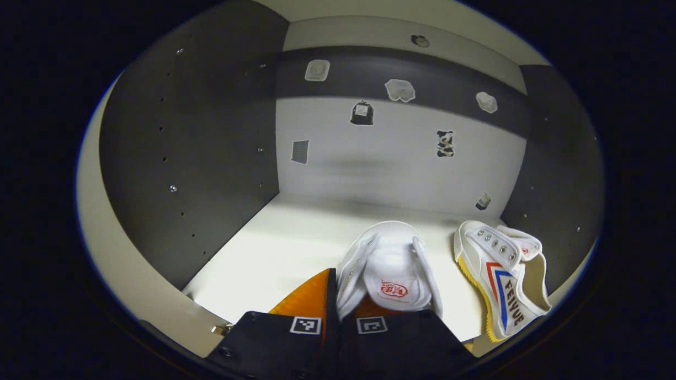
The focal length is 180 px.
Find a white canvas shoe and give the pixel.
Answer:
(392,268)

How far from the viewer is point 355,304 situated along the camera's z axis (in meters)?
0.082

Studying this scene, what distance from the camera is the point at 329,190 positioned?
13.64 inches

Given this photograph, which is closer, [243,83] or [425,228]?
[243,83]

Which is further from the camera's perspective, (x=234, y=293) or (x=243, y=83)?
(x=243, y=83)

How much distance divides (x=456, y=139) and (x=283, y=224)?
338 millimetres

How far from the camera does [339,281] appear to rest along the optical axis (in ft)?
0.377

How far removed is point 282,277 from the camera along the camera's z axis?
160 millimetres

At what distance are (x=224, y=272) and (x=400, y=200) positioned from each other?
321mm

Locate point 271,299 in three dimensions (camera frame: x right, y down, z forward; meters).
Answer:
(-0.065, 0.120, 0.131)

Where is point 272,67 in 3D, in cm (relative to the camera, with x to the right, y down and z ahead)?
(-11.0, -23.4, 21.3)

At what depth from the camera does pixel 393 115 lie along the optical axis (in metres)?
0.257

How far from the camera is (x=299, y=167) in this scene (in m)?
0.327

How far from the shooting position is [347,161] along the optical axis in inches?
12.25

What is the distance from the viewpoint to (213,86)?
122 mm

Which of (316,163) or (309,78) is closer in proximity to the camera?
(309,78)

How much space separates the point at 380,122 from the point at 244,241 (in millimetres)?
290

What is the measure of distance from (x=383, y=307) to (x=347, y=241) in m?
0.154
